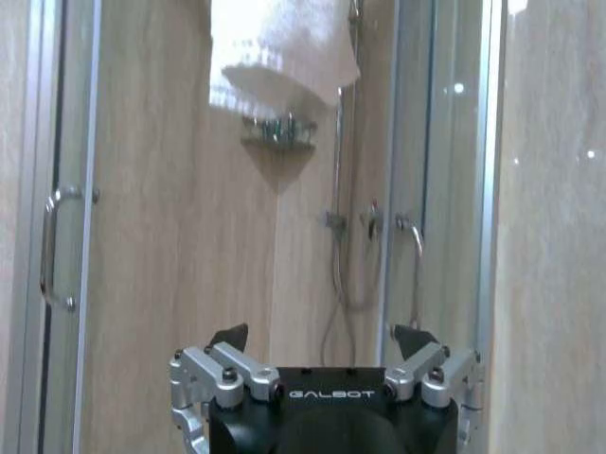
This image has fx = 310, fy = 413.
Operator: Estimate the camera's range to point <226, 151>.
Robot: Its depth is about 966 mm.
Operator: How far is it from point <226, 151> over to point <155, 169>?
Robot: That's roughly 237 mm.
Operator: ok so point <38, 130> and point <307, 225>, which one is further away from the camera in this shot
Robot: Farther: point <307, 225>
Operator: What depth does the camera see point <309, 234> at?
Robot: Depth: 1018 mm.
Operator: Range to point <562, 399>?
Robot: I'd say 419 mm.
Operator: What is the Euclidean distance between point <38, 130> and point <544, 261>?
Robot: About 809 mm apart.
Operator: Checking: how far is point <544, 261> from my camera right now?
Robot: 422 mm.
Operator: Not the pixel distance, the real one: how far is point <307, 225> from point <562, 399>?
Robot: Best guess: 726 mm.
